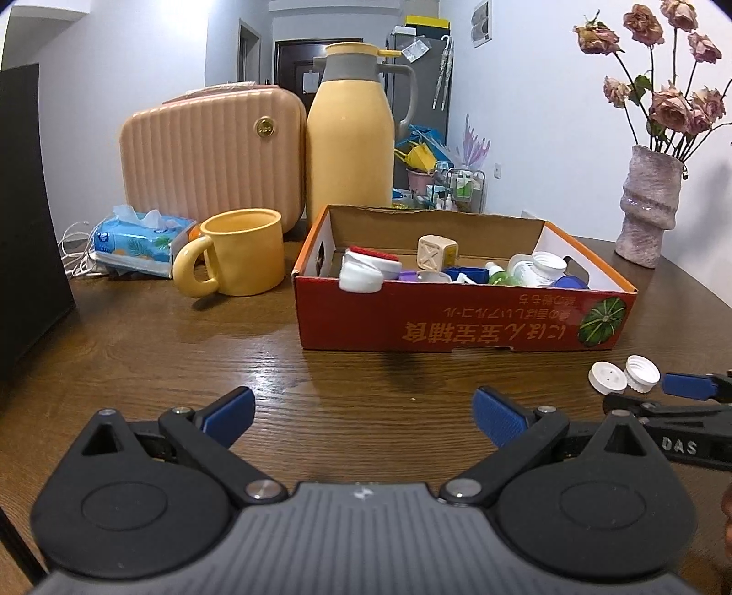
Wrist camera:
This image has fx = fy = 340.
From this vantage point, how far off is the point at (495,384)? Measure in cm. Its depth is about 26.2 cm.
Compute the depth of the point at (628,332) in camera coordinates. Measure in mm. About 330 mm.
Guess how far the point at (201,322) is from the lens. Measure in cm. Looks like 32.5 cm.
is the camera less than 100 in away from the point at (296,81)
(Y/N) N
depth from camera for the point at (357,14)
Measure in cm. Its depth is about 332.2 cm.
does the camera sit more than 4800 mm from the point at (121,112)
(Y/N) N
